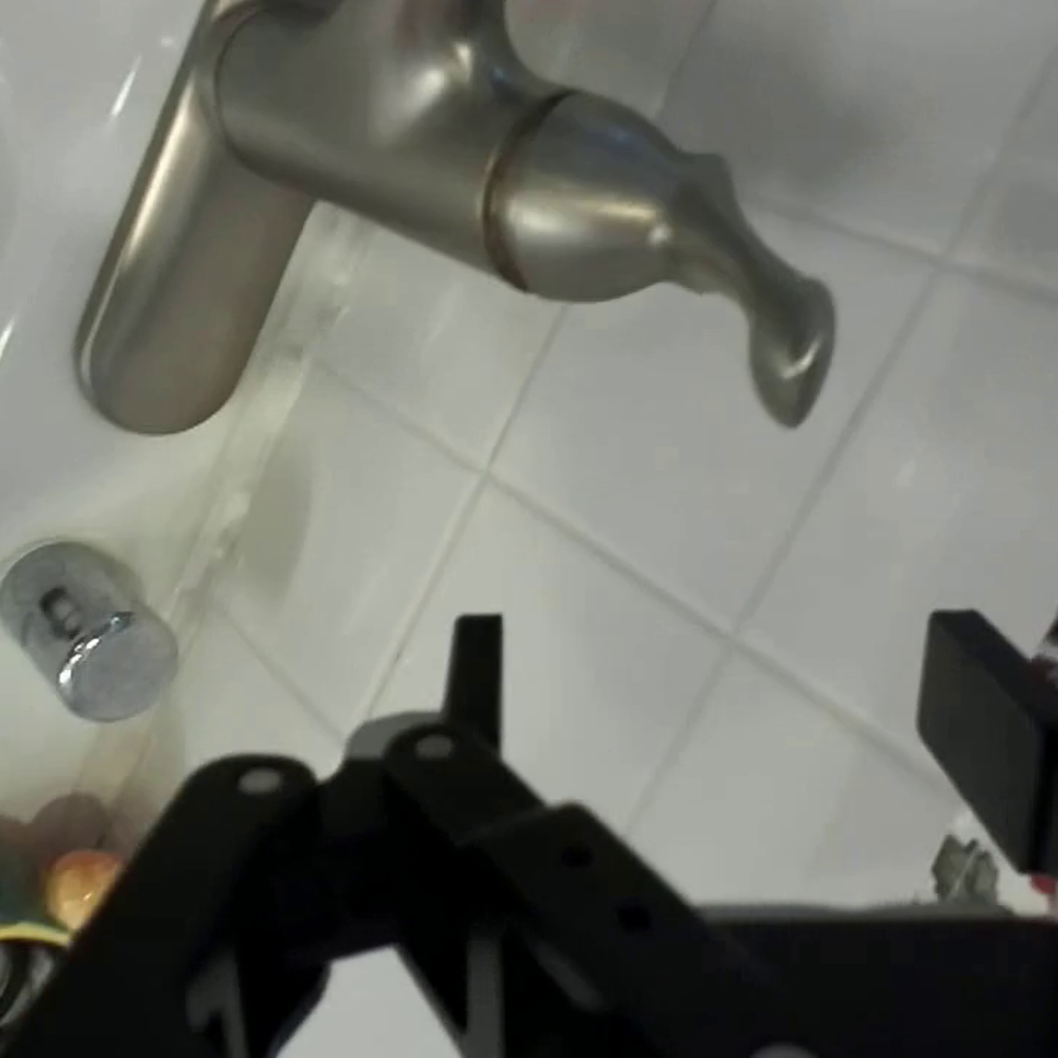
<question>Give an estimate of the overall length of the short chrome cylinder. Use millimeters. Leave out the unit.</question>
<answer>73</answer>
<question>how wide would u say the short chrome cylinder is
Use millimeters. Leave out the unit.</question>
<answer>42</answer>
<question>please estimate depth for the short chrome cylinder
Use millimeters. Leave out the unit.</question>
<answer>358</answer>
